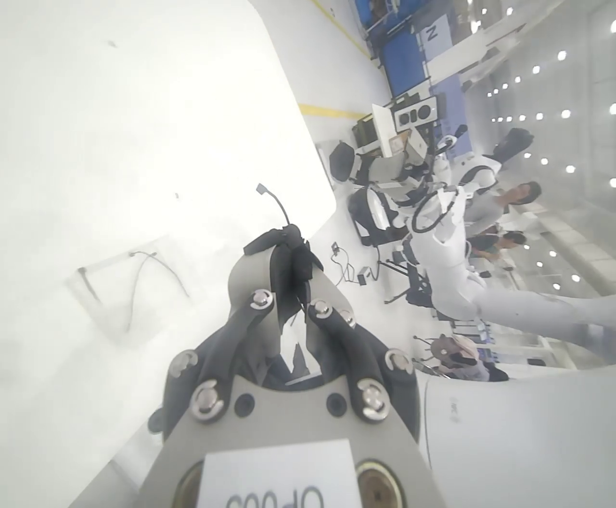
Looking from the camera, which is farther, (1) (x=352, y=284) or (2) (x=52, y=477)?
(1) (x=352, y=284)

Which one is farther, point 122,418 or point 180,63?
point 180,63

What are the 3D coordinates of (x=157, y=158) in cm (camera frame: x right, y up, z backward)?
(-19.8, 13.4, -30.5)

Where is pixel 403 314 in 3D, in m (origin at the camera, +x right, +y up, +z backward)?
(1.663, -0.974, -3.338)

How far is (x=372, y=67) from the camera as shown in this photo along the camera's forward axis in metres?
4.390

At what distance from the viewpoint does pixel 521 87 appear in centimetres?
466.2

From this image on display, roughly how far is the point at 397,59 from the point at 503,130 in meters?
2.931

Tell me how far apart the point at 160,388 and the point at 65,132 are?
0.309 meters

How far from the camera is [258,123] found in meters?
0.494

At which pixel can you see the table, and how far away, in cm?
[96,120], 25.8 cm

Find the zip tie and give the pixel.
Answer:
(282, 209)

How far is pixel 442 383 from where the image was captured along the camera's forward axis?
38.4cm

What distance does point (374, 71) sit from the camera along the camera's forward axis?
173.74 inches

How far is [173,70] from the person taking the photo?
350mm

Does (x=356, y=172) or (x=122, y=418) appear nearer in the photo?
(x=122, y=418)

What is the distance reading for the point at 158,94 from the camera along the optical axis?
324 mm

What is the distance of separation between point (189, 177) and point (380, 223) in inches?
89.99

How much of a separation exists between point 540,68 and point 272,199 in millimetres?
7369

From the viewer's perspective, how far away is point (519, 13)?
4.166 meters
